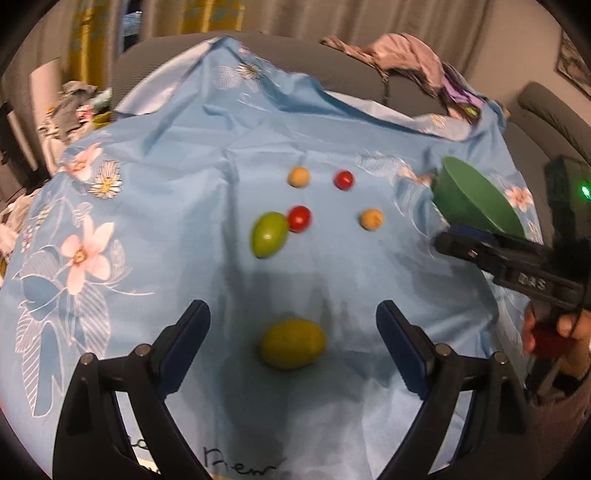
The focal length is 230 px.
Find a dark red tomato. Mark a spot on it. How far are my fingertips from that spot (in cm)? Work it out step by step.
Where the fingertips would meet: pixel (295, 300), depth ≈ 13.1 cm
Dark red tomato: pixel (300, 215), depth ≈ 22.6 cm
Ahead = object depth - fingertip depth = 22.6 - 13.1 = 9.5 cm
Right of the fingertips ≈ 0.5 cm
Down from the fingertips ≈ -6.1 cm
Distance = √(ahead² + right² + down²) = √(9.5² + 0.5² + (-6.1)²) = 11.3 cm
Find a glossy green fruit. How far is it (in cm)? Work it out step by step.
Position in the image: (272, 229)
Edge pixels: (269, 212), (269, 256)
Size in pixels = 256 - 212 = 44 px
True size ≈ 4.0 cm
Distance = focal length · true size / size in pixels = 230 · 4.0 / 44 = 20.9 cm
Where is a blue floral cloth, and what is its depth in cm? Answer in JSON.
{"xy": [150, 209], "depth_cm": 20.8}
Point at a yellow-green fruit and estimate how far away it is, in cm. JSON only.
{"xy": [294, 344], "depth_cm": 13.3}
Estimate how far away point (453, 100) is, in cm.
50.6
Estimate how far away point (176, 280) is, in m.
0.169
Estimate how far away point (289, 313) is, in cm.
17.5
